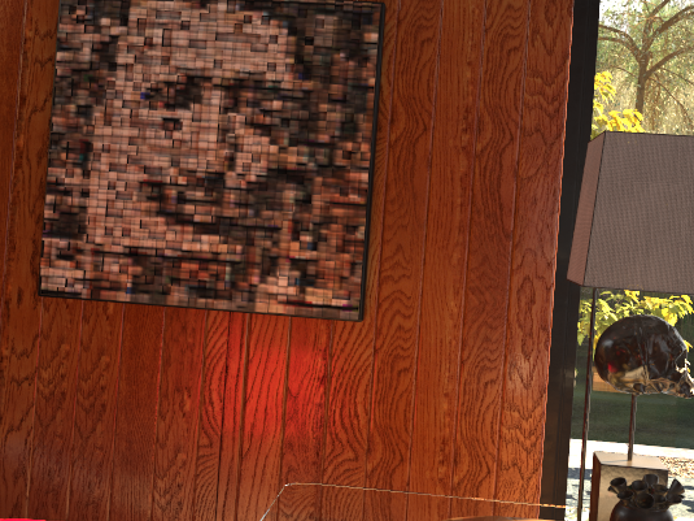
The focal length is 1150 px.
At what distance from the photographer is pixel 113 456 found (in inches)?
129

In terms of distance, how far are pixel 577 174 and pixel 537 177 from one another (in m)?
0.14

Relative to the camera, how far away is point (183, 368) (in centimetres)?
324

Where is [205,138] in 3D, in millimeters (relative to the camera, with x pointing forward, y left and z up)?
(3141, 388, 335)

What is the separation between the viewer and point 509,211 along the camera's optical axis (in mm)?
3136

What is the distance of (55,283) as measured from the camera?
320cm

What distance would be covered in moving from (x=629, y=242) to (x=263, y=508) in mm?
1601

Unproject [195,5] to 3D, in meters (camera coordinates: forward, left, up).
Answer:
(3.14, 0.42, 0.70)

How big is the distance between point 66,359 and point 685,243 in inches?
75.2

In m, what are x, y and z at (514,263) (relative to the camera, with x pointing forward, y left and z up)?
(3.14, -0.46, -0.01)

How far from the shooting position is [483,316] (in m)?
3.15

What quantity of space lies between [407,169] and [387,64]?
0.30m

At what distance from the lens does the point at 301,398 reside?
3.21 m

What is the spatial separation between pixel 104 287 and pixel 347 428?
77 cm

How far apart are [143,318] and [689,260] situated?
1.73 meters

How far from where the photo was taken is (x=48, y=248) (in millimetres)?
3212

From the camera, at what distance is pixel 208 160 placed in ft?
10.4

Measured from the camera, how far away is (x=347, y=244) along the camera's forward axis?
3.12 m
